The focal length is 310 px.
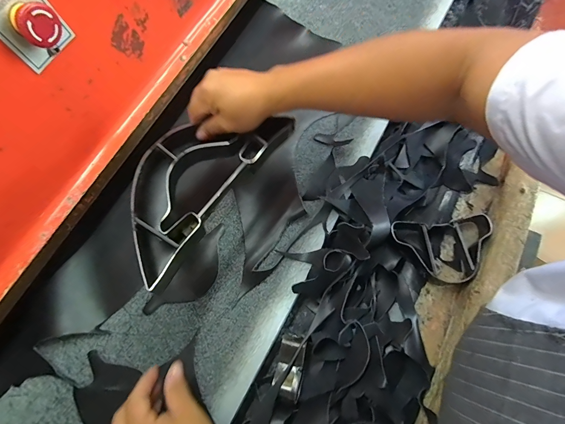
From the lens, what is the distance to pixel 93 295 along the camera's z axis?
1.412 feet

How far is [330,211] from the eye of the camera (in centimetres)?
45.8

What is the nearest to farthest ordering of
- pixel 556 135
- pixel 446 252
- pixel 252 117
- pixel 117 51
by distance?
1. pixel 556 135
2. pixel 252 117
3. pixel 117 51
4. pixel 446 252

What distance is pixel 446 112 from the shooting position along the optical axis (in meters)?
0.323

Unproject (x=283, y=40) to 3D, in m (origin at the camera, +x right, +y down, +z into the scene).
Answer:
(0.002, -0.308, 0.561)

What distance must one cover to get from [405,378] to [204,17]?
0.604m

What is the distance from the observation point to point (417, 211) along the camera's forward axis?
477 mm

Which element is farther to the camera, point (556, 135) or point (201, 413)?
point (201, 413)

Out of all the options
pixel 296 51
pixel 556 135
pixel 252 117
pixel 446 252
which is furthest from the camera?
pixel 296 51

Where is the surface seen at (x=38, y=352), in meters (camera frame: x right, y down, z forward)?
(-0.321, 0.184, 0.411)

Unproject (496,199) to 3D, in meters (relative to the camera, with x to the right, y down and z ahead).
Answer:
(0.309, -0.018, 0.452)

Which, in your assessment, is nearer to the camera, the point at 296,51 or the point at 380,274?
the point at 380,274

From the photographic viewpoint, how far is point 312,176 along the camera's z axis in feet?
1.573

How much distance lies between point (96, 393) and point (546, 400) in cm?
46.0

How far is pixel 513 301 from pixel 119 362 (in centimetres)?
44.3

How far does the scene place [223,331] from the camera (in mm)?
413

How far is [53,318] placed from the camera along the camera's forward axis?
41.5cm

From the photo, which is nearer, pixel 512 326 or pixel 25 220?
pixel 512 326

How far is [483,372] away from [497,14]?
2.162ft

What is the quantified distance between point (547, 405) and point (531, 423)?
0.59 inches

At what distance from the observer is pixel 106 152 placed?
44.2cm

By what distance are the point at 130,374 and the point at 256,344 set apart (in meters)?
0.168

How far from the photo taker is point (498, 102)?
25.0 centimetres
